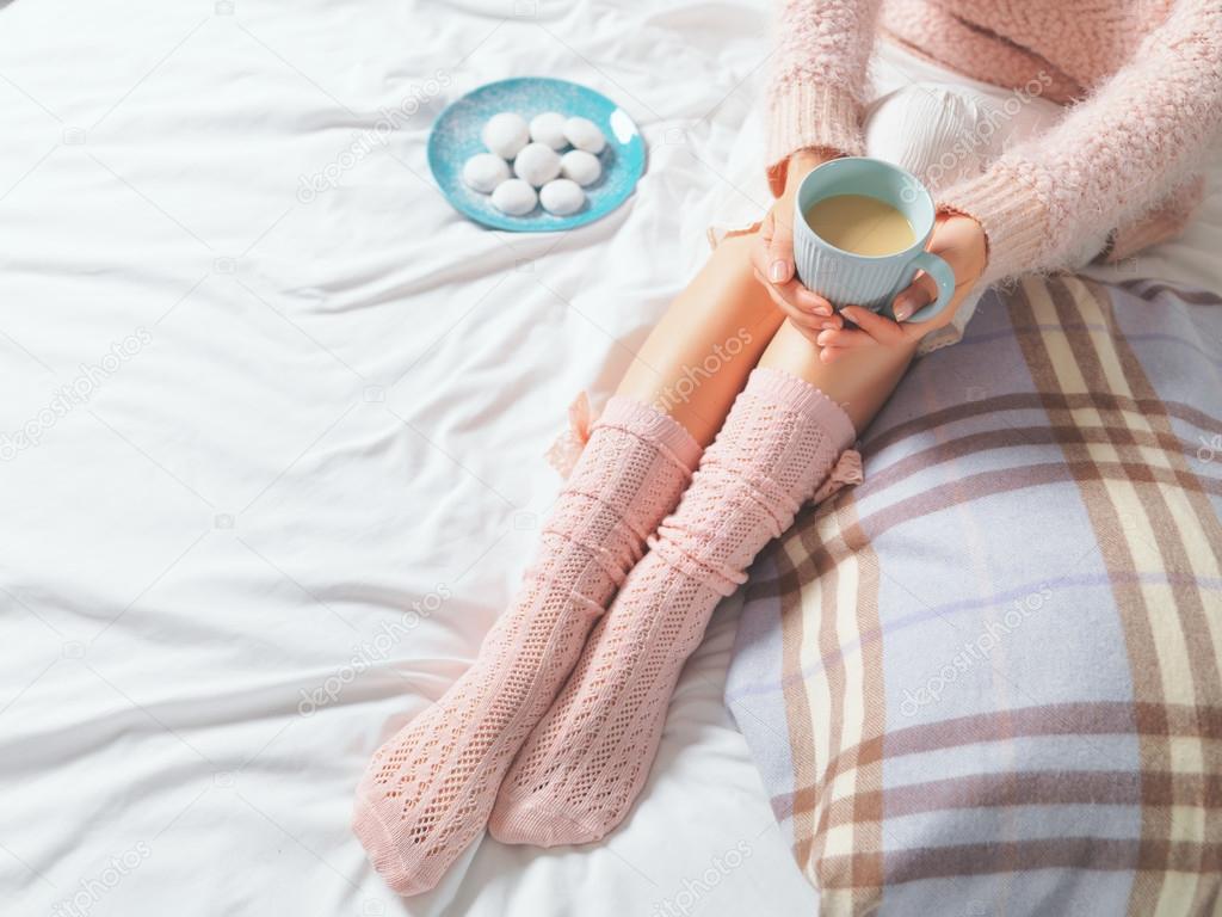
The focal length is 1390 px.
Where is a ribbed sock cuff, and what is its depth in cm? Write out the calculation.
Location: (803, 402)
Endpoints: (752, 370), (856, 436)
Apparent span = √((856 - 752)² + (436 - 370)²) = 123 px
True span ≈ 9.8 cm
Depth = focal length · true span / apparent span = 1390 · 9.8 / 123 = 110.7 cm
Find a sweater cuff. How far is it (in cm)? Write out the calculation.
Location: (1003, 220)
Endpoints: (975, 179), (1035, 270)
Apparent span = √((1035 - 975)² + (270 - 179)²) = 109 px
True span ≈ 8.5 cm
Depth = focal length · true span / apparent span = 1390 · 8.5 / 109 = 108.4 cm
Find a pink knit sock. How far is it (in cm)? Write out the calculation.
Location: (520, 651)
Endpoints: (386, 878), (667, 419)
Apparent span = √((667 - 386)² + (878 - 419)²) = 538 px
True span ≈ 41.7 cm
Depth = focal length · true span / apparent span = 1390 · 41.7 / 538 = 107.7 cm
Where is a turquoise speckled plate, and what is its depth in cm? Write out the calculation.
Location: (529, 104)
Endpoints: (429, 143), (645, 153)
Apparent span = √((645 - 429)² + (153 - 143)²) = 216 px
True span ≈ 21.7 cm
Depth = focal length · true span / apparent span = 1390 · 21.7 / 216 = 139.6 cm
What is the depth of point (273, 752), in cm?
104.5
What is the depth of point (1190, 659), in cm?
97.5
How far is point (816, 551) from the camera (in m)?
1.124
